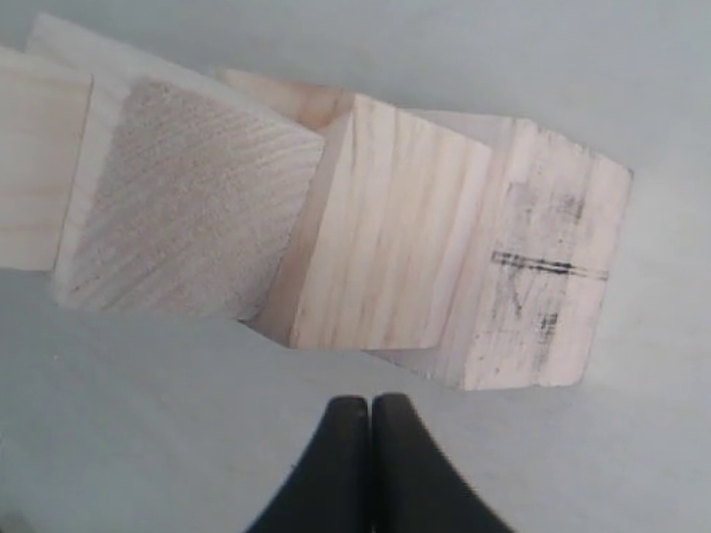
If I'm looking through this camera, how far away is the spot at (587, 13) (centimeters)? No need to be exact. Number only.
27
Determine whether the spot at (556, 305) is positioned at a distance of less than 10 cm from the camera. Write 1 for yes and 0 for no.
0
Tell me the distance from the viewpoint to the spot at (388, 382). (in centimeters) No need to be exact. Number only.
32
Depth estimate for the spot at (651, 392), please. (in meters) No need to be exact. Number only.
0.24
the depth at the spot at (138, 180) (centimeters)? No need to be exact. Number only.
13
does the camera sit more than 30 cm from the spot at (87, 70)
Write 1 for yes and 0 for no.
0
